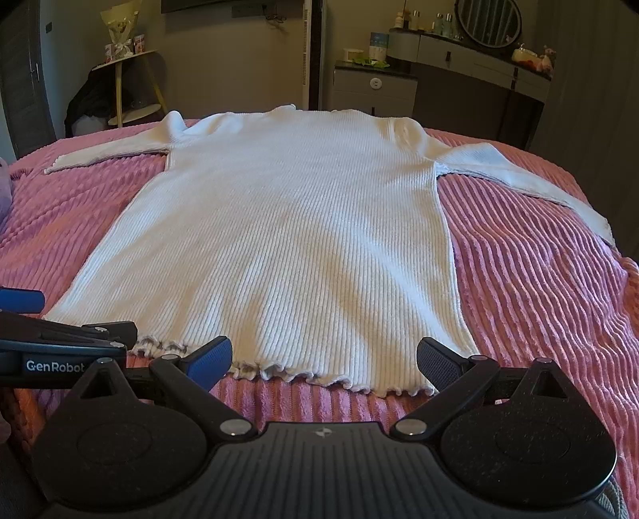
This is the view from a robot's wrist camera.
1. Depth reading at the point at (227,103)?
1.71 m.
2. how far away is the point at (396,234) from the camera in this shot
0.29 m.
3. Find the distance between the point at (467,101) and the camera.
1.50 m.
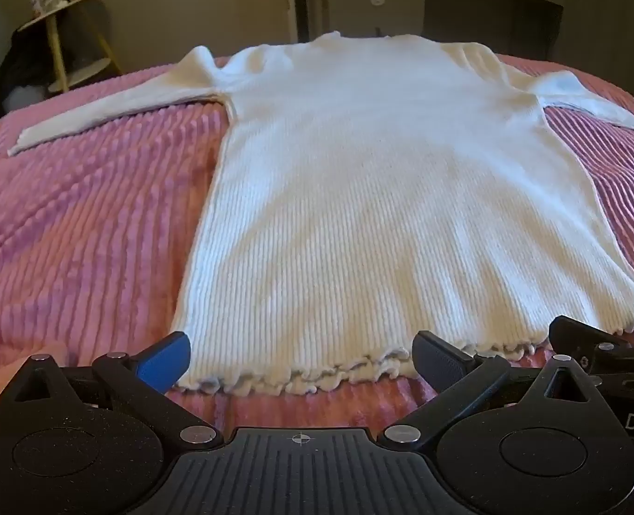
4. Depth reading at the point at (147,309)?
0.21 m.
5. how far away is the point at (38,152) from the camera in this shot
0.36 m.
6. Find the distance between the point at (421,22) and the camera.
1.16 m.
